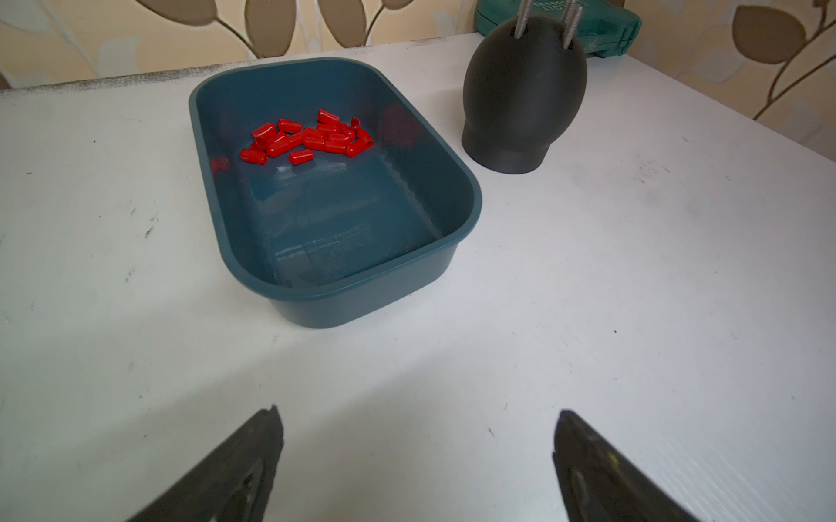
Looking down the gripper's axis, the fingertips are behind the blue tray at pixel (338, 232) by 17.1 cm.
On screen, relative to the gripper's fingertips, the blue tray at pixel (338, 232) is higher.
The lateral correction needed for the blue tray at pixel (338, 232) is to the left.
